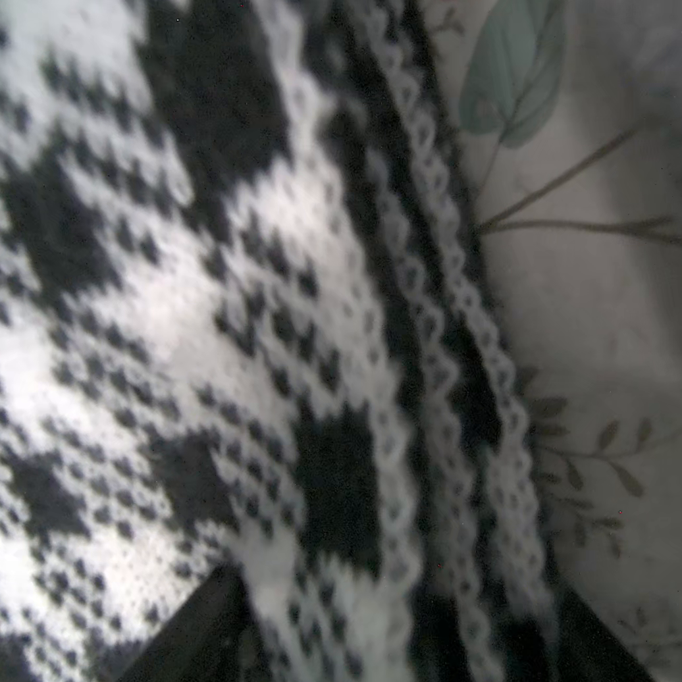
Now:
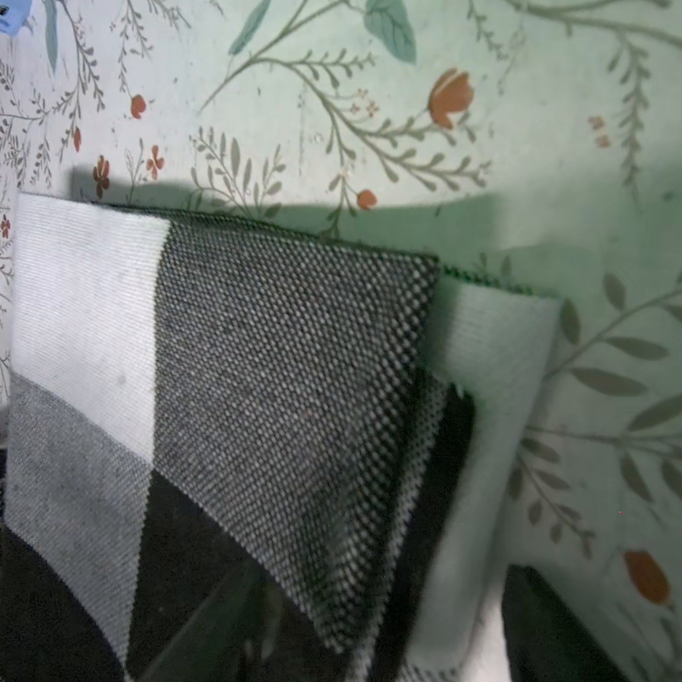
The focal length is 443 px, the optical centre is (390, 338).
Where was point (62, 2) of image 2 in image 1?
out of view
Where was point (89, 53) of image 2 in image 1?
out of view
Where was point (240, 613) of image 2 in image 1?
on the gripper
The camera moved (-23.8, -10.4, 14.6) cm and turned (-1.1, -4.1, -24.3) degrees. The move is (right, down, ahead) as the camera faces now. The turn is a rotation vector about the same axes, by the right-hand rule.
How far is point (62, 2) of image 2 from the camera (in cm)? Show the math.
Match in image 1: out of view, so can't triangulate
Depth: about 22.9 cm
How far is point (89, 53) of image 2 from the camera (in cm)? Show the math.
Match in image 1: out of view, so can't triangulate
Depth: about 21.4 cm
